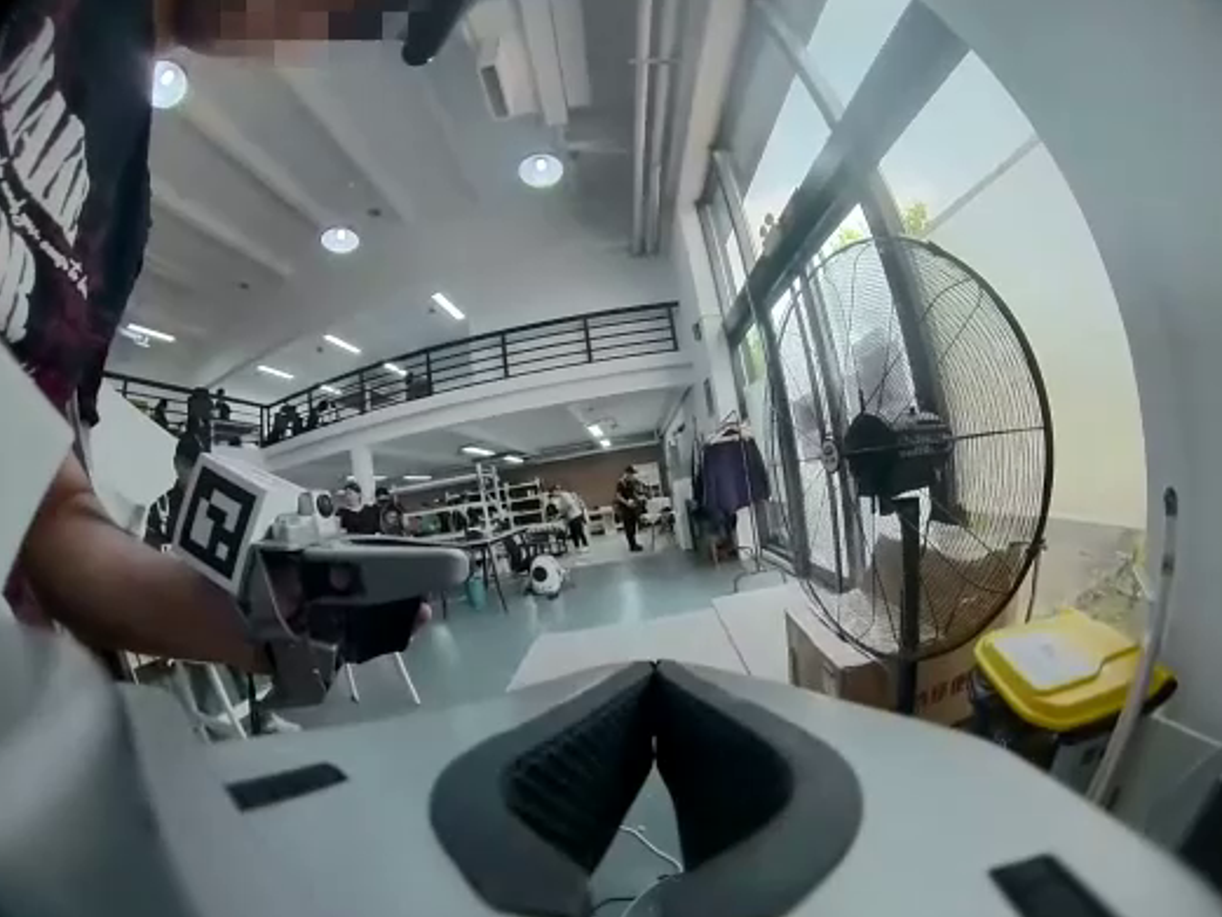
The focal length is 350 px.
Quick check: how far is the lilac garment at 732,458 from the pedestal fan at 920,420? (in feet) A rough figure will do. Use a full sentence.
The real-world distance between the lilac garment at 732,458 and the pedestal fan at 920,420 is approximately 9ft.
need width of the lilac garment at 732,458
(in feet) A rough figure will do. Use a full sentence.
The physical width of the lilac garment at 732,458 comes out to 2ft.
Which lies at the greater depth: the lilac garment at 732,458 or the pedestal fan at 920,420? Use a full sentence.
Measured from the camera, the farther of the lilac garment at 732,458 and the pedestal fan at 920,420 is the lilac garment.
